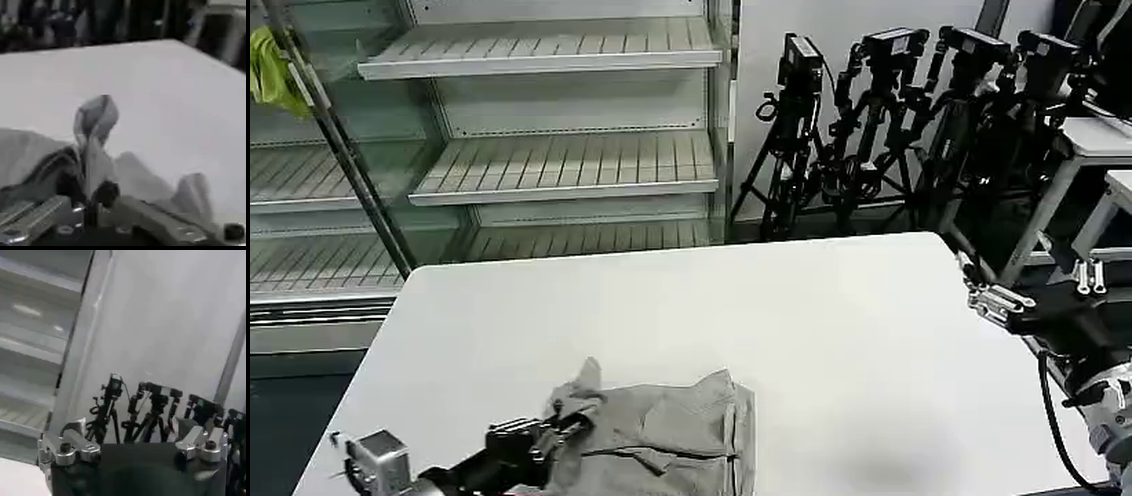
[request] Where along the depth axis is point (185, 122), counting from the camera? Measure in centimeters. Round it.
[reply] Around 68 cm.
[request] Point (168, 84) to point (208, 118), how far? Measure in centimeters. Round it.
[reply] Around 13 cm.
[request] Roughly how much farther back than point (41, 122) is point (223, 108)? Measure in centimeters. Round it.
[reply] Around 21 cm.
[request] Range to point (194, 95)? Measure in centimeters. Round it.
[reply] Around 80 cm.
